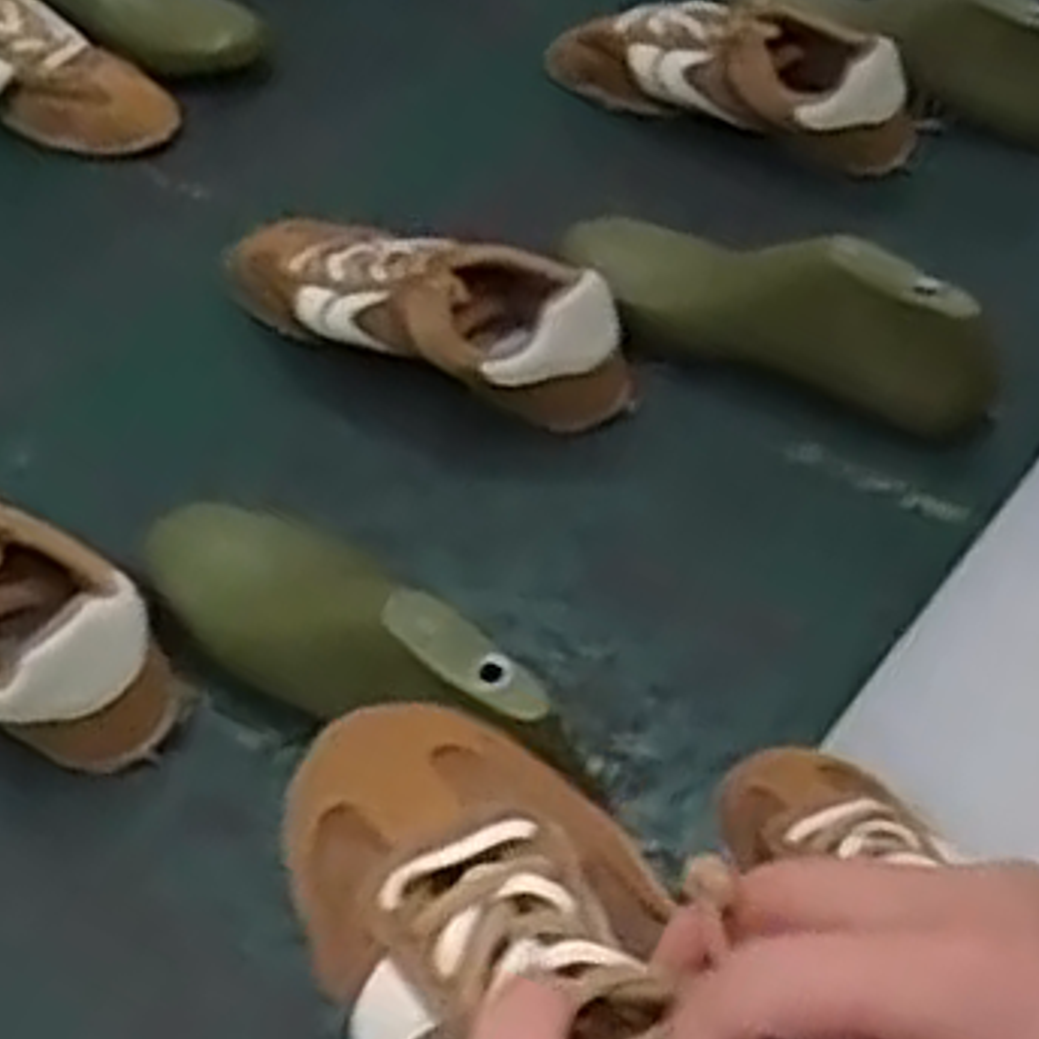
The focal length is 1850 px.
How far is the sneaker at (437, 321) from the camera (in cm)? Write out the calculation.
Opposite edges: (230, 251), (635, 396)
Actual size across the line of sight ≈ 21.0 cm
Size in the image = √((635 − 230)² + (396 − 251)²) = 430 px
Distance = focal length × actual size ÷ size in the image = 1850 × 21.0 ÷ 430 = 90.3 cm
